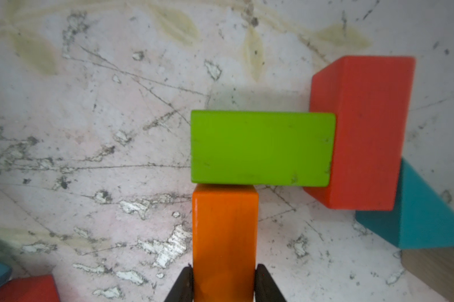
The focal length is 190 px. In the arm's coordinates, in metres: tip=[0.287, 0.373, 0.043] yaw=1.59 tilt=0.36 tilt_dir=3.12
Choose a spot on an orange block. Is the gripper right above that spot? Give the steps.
Orange block: pixel (224, 237)
Where the gripper would land: (222, 278)
Offset right in the picture ≈ 0.000 m
Offset up in the picture ≈ 0.022 m
Picture right, in the arm's axes = (cos(yaw), sin(yaw)) = (cos(1.59), sin(1.59)) = (-0.019, 1.000)
Picture up, in the arm's axes = (-sin(yaw), cos(yaw)) = (-1.000, -0.019)
Move = offset right × picture right + offset up × picture up = 0.000 × (-0.019, 1.000) + 0.022 × (-1.000, -0.019) = (-0.022, 0.000) m
Target = tip + move = (0.287, 0.373) + (-0.022, 0.000) = (0.265, 0.373) m
Distance to move = √((-0.022)² + 0.000²) = 0.022 m
Lined up (within 0.02 m)? 0.022 ≥ 0.02, so no
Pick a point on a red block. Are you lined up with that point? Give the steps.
Red block: pixel (362, 133)
Where the gripper would land: (222, 278)
Offset right in the picture ≈ 0.057 m
Offset up in the picture ≈ 0.066 m
Picture right, in the arm's axes = (cos(yaw), sin(yaw)) = (cos(1.59), sin(1.59)) = (-0.019, 1.000)
Picture up, in the arm's axes = (-sin(yaw), cos(yaw)) = (-1.000, -0.019)
Move = offset right × picture right + offset up × picture up = 0.057 × (-0.019, 1.000) + 0.066 × (-1.000, -0.019) = (-0.067, 0.056) m
Target = tip + move = (0.287, 0.373) + (-0.067, 0.056) = (0.220, 0.429) m
Distance to move = √((-0.067)² + 0.056²) = 0.087 m
Lined up (within 0.02 m)? 0.087 ≥ 0.02, so no
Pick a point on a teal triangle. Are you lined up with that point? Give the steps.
Teal triangle: pixel (421, 219)
Where the gripper would land: (222, 278)
Offset right in the picture ≈ 0.088 m
Offset up in the picture ≈ 0.031 m
Picture right, in the arm's axes = (cos(yaw), sin(yaw)) = (cos(1.59), sin(1.59)) = (-0.019, 1.000)
Picture up, in the arm's axes = (-sin(yaw), cos(yaw)) = (-1.000, -0.019)
Move = offset right × picture right + offset up × picture up = 0.088 × (-0.019, 1.000) + 0.031 × (-1.000, -0.019) = (-0.033, 0.087) m
Target = tip + move = (0.287, 0.373) + (-0.033, 0.087) = (0.254, 0.460) m
Distance to move = √((-0.033)² + 0.087²) = 0.093 m
Lined up (within 0.02 m)? 0.093 ≥ 0.02, so no
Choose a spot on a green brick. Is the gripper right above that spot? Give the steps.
Green brick: pixel (261, 148)
Where the gripper would land: (222, 278)
Offset right in the picture ≈ 0.016 m
Offset up in the picture ≈ 0.060 m
Picture right, in the arm's axes = (cos(yaw), sin(yaw)) = (cos(1.59), sin(1.59)) = (-0.019, 1.000)
Picture up, in the arm's axes = (-sin(yaw), cos(yaw)) = (-1.000, -0.019)
Move = offset right × picture right + offset up × picture up = 0.016 × (-0.019, 1.000) + 0.060 × (-1.000, -0.019) = (-0.060, 0.015) m
Target = tip + move = (0.287, 0.373) + (-0.060, 0.015) = (0.227, 0.388) m
Distance to move = √((-0.060)² + 0.015²) = 0.062 m
Lined up (within 0.02 m)? 0.062 ≥ 0.02, so no
